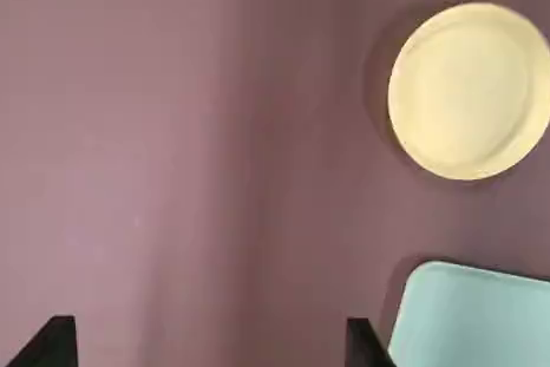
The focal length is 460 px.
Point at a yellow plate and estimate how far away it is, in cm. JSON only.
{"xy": [473, 76], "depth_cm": 49.9}
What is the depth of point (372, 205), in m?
0.517
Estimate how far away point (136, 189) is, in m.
0.499
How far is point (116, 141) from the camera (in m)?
0.491
